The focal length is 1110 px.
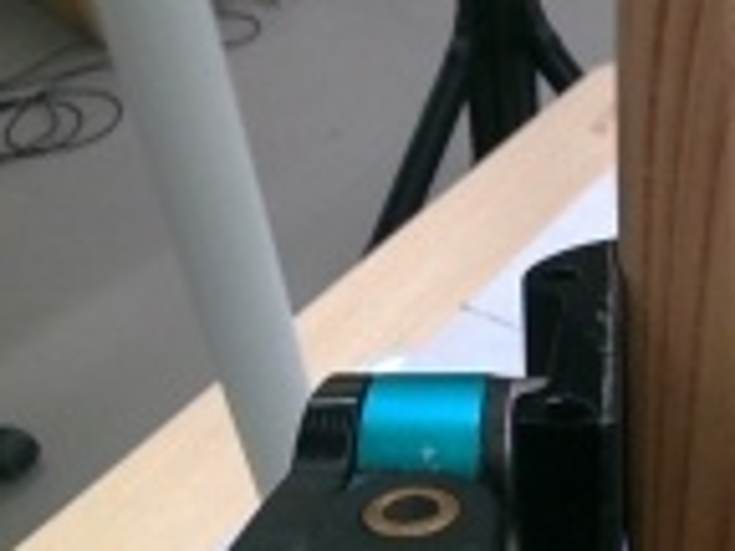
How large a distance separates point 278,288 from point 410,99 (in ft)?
5.921

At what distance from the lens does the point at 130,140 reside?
2.000m

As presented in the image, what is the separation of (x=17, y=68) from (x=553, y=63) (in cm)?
111.4

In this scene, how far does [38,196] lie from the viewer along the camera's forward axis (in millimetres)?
1900

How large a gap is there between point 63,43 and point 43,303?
809 mm

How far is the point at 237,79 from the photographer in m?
2.132

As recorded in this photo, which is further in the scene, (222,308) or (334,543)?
(222,308)

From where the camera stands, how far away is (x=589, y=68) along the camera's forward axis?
2.074 m

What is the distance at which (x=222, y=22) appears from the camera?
231.4 cm

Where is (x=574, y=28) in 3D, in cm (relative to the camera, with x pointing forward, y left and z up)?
(220.0, -41.6, 49.8)

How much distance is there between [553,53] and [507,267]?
3.380 ft

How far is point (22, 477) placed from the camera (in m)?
1.427

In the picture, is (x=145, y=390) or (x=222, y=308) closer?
(x=222, y=308)

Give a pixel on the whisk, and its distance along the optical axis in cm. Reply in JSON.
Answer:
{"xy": [732, 186], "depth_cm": 7.8}

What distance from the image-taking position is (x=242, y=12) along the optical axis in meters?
2.326

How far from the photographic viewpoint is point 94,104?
2.115 metres

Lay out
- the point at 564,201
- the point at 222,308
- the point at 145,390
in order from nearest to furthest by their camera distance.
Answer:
the point at 222,308, the point at 564,201, the point at 145,390

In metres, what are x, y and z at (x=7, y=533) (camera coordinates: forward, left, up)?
(1.366, 0.390, -0.291)
